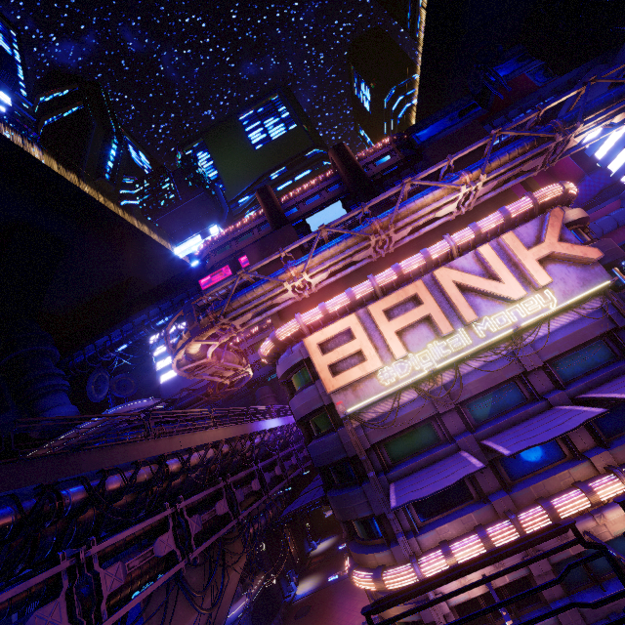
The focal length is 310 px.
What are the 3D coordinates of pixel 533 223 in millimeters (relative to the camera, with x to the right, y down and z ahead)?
(12232, -4941, 17281)

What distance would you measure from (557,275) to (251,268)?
16.1 m

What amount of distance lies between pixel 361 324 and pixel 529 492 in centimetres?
1136

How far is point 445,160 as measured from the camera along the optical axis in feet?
53.2

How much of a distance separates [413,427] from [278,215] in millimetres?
43270

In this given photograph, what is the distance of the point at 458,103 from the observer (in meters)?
58.9

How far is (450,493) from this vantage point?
16359mm

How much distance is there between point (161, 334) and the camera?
5550cm

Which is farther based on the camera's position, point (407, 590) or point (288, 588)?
point (288, 588)

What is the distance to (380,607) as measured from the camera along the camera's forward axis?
3.57 metres

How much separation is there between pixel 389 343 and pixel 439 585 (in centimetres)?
1352

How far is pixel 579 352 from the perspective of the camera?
16719mm

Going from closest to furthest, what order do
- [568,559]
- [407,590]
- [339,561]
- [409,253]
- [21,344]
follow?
[407,590], [568,559], [409,253], [339,561], [21,344]

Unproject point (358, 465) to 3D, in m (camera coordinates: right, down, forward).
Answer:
(2.57, 8.47, 17.33)

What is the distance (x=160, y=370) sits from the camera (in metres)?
53.9

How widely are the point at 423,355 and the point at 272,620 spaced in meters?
41.1

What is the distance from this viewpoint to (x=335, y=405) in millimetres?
17094

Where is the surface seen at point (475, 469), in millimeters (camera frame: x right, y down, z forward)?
(6419, 6187, 12336)

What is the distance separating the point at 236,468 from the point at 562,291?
2297cm

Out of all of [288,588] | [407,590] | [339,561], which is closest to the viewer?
[407,590]

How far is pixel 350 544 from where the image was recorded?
18609 mm

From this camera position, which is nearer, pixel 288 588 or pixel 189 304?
pixel 189 304

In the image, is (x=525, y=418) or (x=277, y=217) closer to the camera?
(x=525, y=418)
